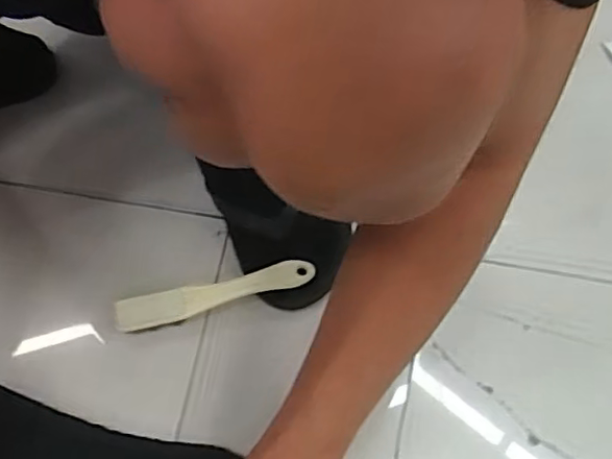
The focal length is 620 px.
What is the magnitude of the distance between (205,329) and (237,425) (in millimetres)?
87

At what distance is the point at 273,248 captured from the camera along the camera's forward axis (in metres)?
0.529

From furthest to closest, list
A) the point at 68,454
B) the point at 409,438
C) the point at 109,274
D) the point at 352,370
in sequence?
the point at 109,274
the point at 409,438
the point at 68,454
the point at 352,370

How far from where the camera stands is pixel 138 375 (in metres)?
0.492

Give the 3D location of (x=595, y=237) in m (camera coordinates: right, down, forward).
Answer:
(0.298, 0.008, 0.651)

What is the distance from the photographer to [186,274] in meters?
0.545

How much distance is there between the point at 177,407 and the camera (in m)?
0.479

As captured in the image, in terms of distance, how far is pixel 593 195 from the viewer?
0.667 metres

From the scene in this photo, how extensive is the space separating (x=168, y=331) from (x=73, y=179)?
18.7 centimetres

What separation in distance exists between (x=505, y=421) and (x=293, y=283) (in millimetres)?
199

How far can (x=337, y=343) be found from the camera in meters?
0.384

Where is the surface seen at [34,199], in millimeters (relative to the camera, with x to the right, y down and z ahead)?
(-257, -28, 573)

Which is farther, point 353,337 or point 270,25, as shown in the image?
point 353,337

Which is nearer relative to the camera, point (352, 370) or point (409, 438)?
point (352, 370)

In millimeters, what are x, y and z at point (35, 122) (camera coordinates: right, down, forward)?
(-275, -109, 615)

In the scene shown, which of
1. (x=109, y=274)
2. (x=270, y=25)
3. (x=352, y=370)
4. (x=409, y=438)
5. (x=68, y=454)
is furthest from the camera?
(x=109, y=274)

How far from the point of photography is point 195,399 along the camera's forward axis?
48.2 cm

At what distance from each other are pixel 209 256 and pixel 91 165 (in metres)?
0.155

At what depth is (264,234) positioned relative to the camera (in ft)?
1.759

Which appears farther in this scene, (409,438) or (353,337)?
(409,438)

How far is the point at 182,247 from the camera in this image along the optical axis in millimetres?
562

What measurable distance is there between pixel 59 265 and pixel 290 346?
0.222 metres
